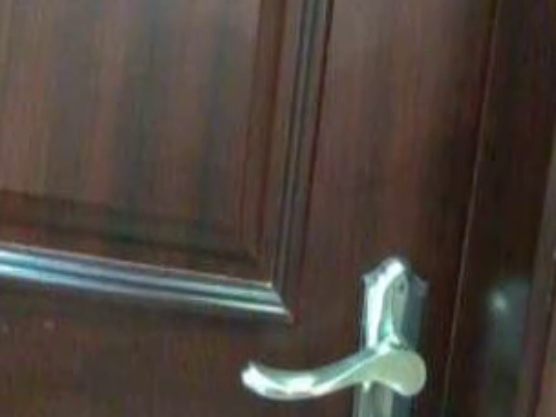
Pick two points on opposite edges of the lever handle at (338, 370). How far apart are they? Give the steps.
Actual span ≈ 11.6 cm
Endpoints: (242, 375), (424, 367)
Apparent span = √((424 − 242)² + (375 − 367)²) = 182 px
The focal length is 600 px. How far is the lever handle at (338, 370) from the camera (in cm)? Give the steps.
Distance from the camera = focal length × actual span / apparent span = 600 × 11.6 / 182 = 38.2 cm
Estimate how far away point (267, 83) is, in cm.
39.2
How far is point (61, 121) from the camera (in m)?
0.376
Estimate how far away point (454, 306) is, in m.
0.418
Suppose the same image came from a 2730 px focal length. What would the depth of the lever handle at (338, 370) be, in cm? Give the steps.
Distance from the camera = focal length × actual span / apparent span = 2730 × 11.6 / 182 = 174.0 cm
